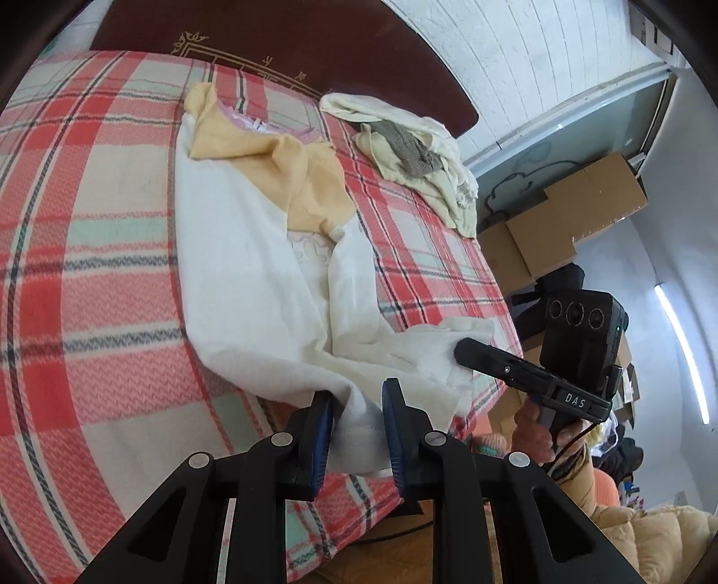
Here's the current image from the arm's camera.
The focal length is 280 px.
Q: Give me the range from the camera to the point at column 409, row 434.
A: ~0.085m
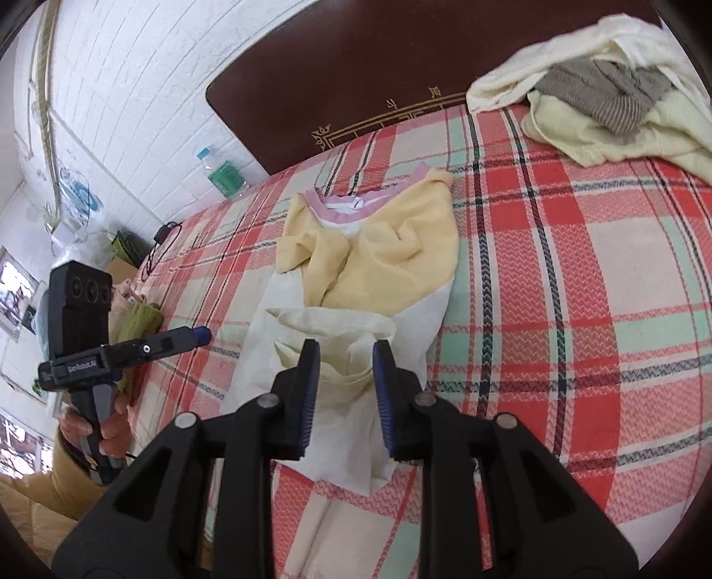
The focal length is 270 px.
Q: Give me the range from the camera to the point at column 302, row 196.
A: ~0.326m
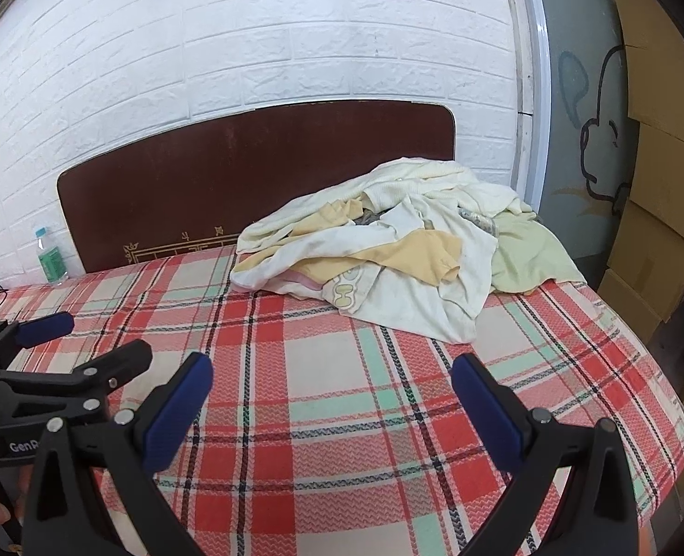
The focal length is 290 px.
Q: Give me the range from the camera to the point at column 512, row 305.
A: ~0.334m
